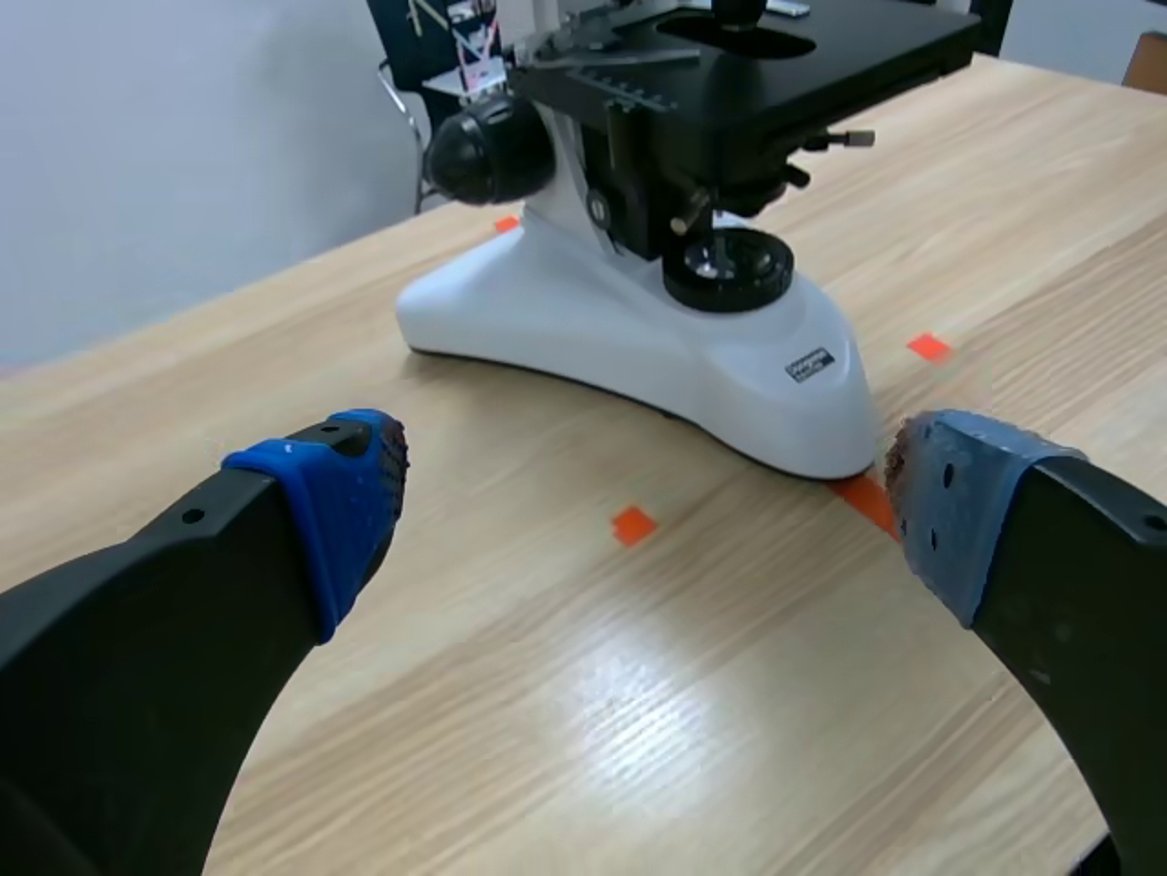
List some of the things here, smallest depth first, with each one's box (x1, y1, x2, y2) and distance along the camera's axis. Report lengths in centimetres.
- white and black microscope: [398, 0, 977, 480]; 25.6 cm
- orange tape piece: [830, 476, 901, 540]; 34.9 cm
- orange tape piece: [613, 506, 658, 548]; 35.3 cm
- orange tape piece: [906, 332, 952, 361]; 42.1 cm
- black chair: [368, 0, 461, 214]; 130.3 cm

